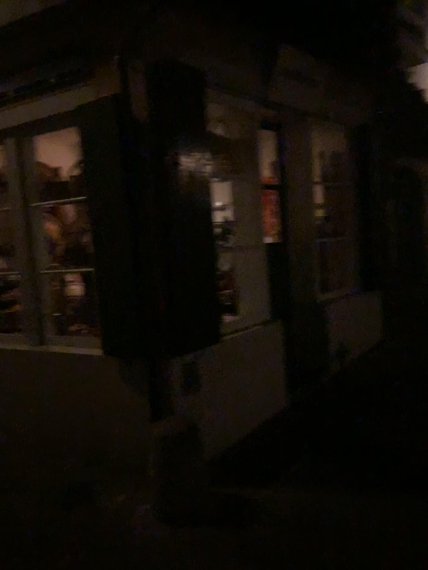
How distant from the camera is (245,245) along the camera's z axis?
4094 mm

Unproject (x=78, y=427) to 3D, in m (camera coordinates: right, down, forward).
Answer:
(-0.89, 0.98, 3.15)

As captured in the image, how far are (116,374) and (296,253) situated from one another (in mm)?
2172

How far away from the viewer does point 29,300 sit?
353 centimetres

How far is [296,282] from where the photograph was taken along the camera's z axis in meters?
4.52

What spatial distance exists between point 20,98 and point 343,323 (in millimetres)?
3326

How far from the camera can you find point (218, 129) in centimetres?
386

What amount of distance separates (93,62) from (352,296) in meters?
3.19

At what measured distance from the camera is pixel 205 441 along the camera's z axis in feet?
10.2

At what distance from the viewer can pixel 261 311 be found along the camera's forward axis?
414 centimetres

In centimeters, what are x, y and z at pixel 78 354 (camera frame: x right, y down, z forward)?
(-91, 51, 321)

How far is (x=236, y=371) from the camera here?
3.63 meters

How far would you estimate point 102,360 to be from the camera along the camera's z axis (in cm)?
317

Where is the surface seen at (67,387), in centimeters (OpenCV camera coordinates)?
(-101, 75, 329)

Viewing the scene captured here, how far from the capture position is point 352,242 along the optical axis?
4859 mm
